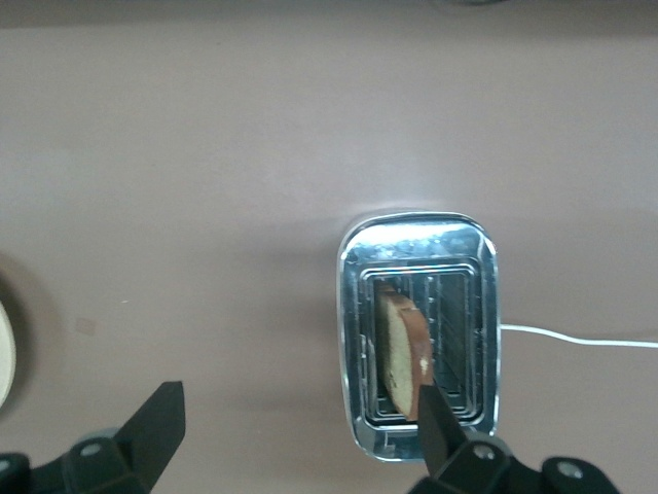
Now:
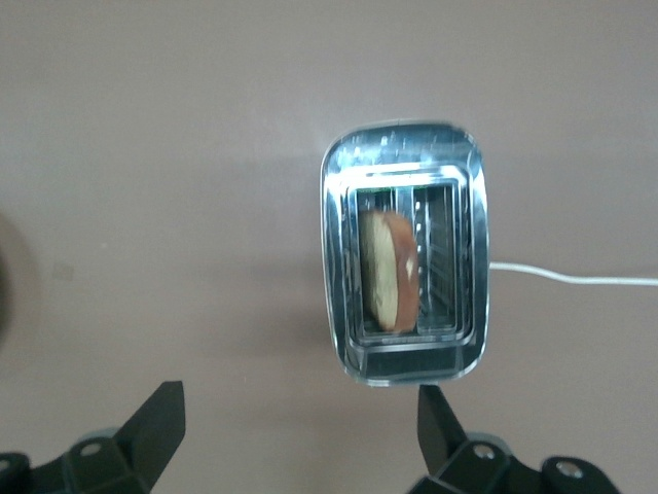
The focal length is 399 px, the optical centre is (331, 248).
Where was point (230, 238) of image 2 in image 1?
[247, 297]
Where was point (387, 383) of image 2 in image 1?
[400, 460]
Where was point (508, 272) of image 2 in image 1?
[518, 333]
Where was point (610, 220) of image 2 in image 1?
[618, 284]
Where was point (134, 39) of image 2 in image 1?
[157, 107]
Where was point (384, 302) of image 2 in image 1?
[398, 385]
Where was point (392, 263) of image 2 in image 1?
[407, 357]
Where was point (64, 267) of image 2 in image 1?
[86, 321]
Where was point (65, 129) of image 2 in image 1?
[90, 191]
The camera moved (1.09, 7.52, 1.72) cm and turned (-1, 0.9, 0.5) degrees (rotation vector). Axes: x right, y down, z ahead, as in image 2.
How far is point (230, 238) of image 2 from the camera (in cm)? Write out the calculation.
Same point in image 1: (247, 297)
Lens distortion: small
Corrected for the turn = (247, 297) rotated by (1, -0.9, -0.5) degrees = (241, 291)
Parallax in y = 291 − 238 = 53 px
Pixels from centre = 291 − 248 = 43 px
Depth = (focal length × move down − pixels from centre × move ahead) ÷ parallax = (399 × 7.52 − 43 × 1.72) ÷ 53 = (3000.48 − 73.96) ÷ 53 = 2926.52 ÷ 53 = 55.2 cm
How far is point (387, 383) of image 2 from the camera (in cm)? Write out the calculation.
Same point in image 1: (400, 460)
Lens distortion: small
Corrected for the turn = (400, 460) rotated by (1, -0.9, -0.5) degrees = (395, 450)
Parallax in y = 450 − 383 = 67 px
Pixels from centre = 450 − 248 = 202 px
Depth = (focal length × move down − pixels from centre × move ahead) ÷ parallax = (399 × 7.52 − 202 × 1.72) ÷ 67 = (3000.48 − 347.44) ÷ 67 = 2653.04 ÷ 67 = 39.6 cm
